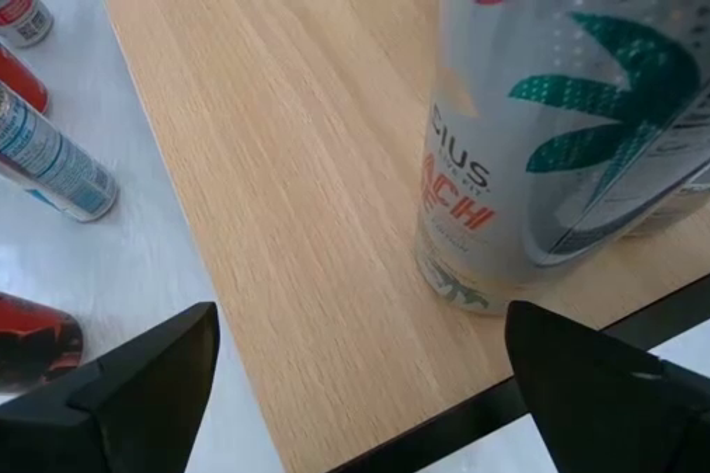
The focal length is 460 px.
[request] How far left/right must the TCP travel to sit in line with the green leaf near (x=549, y=156) (cm)? Digits only. Use signs: + is right.
[reply] +2.9
[request] vertical gripper-frame offset to the green leaf near (x=549, y=156) (cm)? Digits only. Use signs: + is up.
[reply] +4.3
[request] Along the viewing direction, how far away is the green leaf near (x=549, y=156) (cm)? Digits only.
[reply] 8.0
